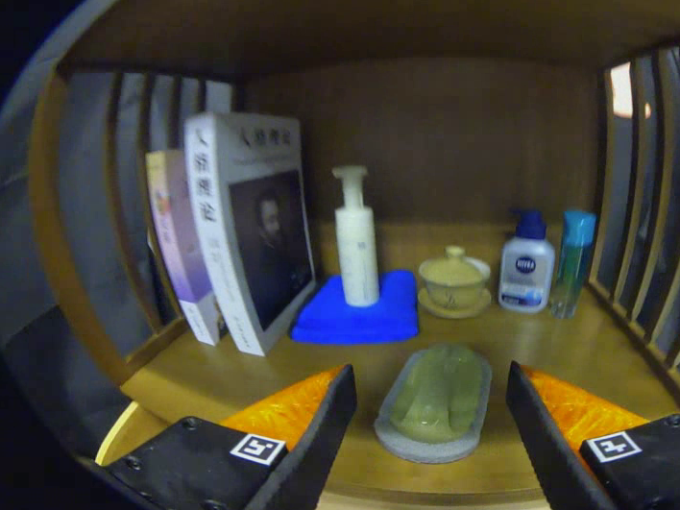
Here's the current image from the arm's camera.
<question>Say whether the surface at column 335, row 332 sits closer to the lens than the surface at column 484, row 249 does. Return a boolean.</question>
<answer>True</answer>
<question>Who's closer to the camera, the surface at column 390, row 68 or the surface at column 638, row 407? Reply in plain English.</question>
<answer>The surface at column 638, row 407 is nearer.</answer>
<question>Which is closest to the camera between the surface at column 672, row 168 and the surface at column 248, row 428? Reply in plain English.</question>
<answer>The surface at column 248, row 428 is in front.</answer>
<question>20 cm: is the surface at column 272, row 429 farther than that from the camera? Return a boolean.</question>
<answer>False</answer>
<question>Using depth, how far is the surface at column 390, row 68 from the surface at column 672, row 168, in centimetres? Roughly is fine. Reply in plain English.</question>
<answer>Approximately 37 cm.</answer>
